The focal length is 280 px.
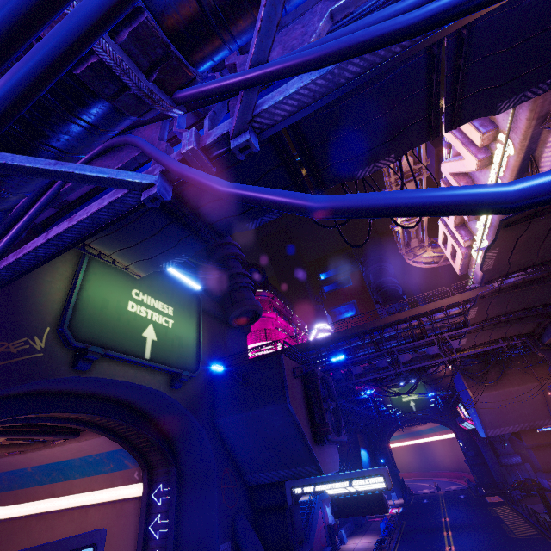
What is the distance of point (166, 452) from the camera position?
15.8m

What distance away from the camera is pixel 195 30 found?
2193mm

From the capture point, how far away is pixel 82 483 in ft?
59.3

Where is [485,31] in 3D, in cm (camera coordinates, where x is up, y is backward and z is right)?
(576, -650, 497)

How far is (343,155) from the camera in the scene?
866 cm

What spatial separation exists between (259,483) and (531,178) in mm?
20437

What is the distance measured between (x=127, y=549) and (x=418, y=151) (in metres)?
86.4

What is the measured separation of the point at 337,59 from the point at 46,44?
1.54 m

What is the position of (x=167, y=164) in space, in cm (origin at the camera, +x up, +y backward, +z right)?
(105, -262, -103)

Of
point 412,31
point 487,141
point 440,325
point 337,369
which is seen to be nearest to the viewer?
point 412,31

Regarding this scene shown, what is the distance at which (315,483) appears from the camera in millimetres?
13867

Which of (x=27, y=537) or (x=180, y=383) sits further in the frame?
(x=27, y=537)

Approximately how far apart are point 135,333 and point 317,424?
37.0ft

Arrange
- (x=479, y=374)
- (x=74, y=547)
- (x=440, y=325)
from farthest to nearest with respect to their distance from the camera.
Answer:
(x=440, y=325) > (x=479, y=374) > (x=74, y=547)

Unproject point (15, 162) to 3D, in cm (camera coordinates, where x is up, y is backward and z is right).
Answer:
(101, -246, -231)

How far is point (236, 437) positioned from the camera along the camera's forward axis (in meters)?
16.2

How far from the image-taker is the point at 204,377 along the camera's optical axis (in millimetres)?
16984

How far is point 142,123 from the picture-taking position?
332 cm

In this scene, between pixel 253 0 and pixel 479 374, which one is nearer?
pixel 253 0

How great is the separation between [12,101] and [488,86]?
34.1 feet

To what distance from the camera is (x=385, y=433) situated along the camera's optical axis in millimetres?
55344

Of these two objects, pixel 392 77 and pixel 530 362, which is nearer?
pixel 392 77

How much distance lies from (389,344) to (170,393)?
23699 mm
